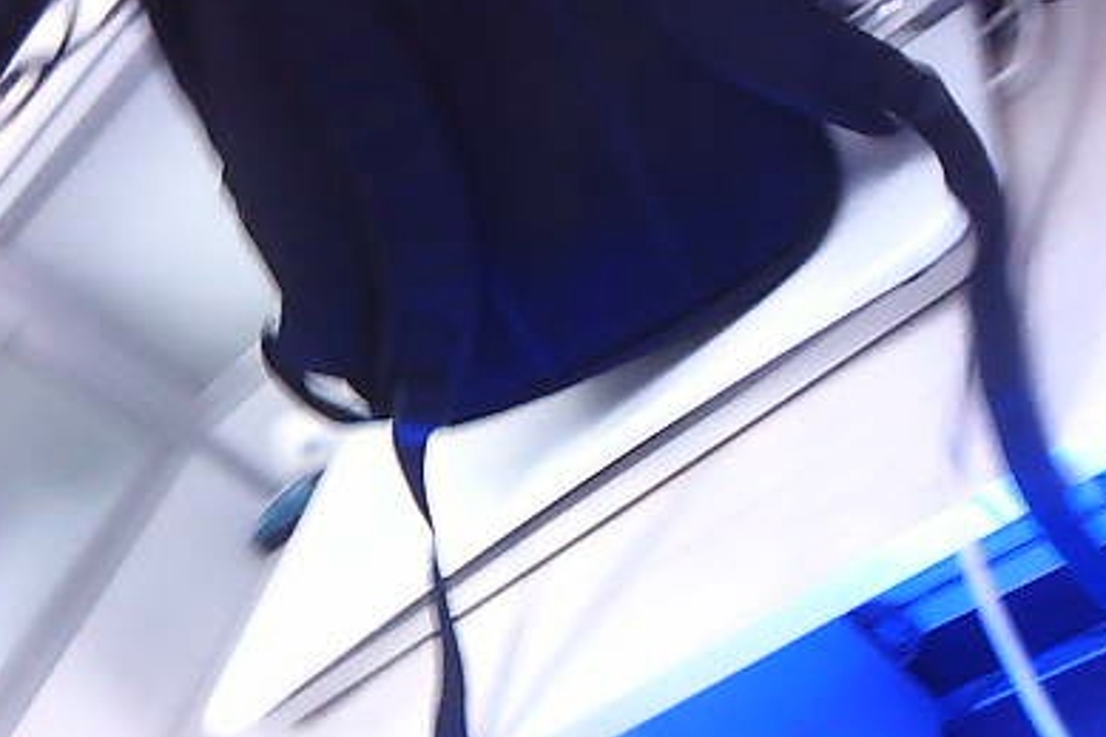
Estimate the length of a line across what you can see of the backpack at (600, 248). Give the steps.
True size: about 39.3 cm
Edge pixels: (278, 377), (957, 106)
Size in pixels = sqrt((957 - 278)^2 + (377 - 106)^2) = 731 px
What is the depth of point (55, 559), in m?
1.298
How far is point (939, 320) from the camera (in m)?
0.698
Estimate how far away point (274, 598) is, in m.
1.079
